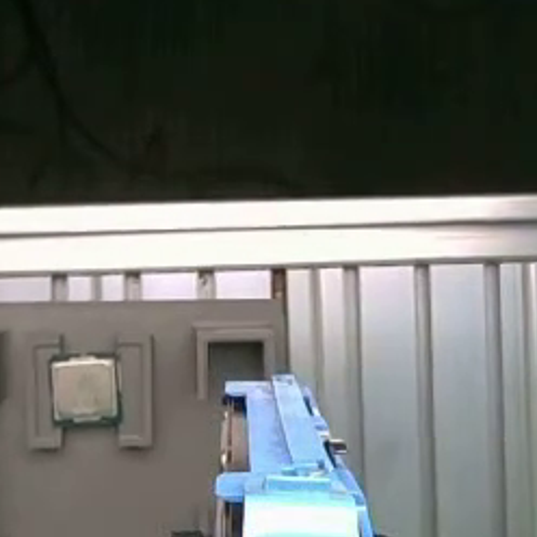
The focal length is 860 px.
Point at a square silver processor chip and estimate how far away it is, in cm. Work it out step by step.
Position in the image: (85, 397)
Endpoints: (51, 392), (118, 387)
Size in pixels = √((118 - 51)² + (392 - 387)²) = 67 px
Physical size ≈ 3.5 cm
Distance from the camera = focal length · physical size / size in pixels = 860 · 3.5 / 67 = 44.9 cm
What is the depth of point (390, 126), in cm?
131.3
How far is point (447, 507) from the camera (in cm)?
47.3
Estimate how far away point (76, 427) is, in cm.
44.9
